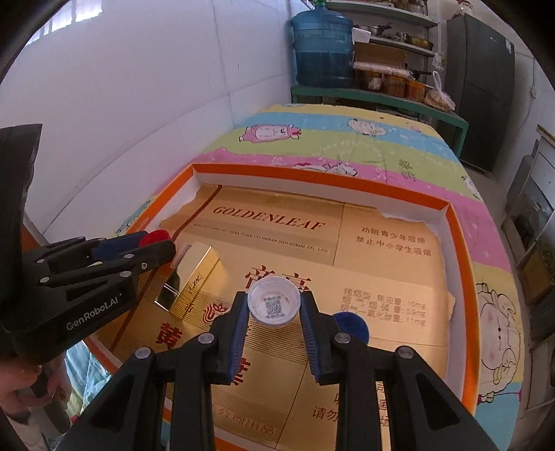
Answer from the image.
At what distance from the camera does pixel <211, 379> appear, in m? Somewhere near 0.066 m.
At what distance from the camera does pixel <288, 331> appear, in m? Somewhere near 0.132 m.
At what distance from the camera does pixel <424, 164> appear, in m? Somewhere near 0.270 m.
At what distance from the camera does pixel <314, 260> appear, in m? Somewhere near 0.165 m.
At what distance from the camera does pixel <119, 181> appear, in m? Somewhere near 0.220 m.
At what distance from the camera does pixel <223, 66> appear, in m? Somewhere near 0.337 m.
